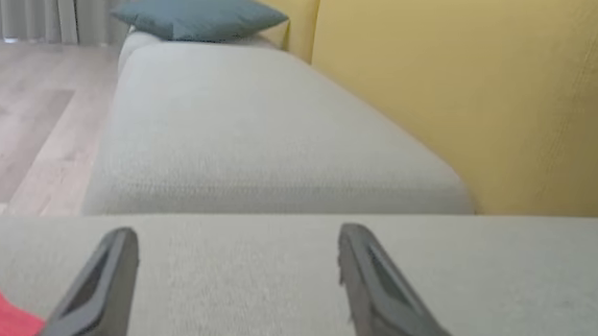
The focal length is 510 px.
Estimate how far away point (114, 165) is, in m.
0.707
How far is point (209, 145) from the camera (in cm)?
73.5
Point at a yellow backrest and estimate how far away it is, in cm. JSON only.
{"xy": [556, 56], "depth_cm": 65.4}
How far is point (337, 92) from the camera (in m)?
1.146
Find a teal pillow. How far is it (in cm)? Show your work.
Position in the image: (205, 15)
Endpoints: (114, 16), (285, 16)
Size in the image = 285 - 114 = 171 px
Real size: about 61.9 cm
Distance = focal length * real size / size in the image = 510 * 61.9 / 171 = 184.6 cm
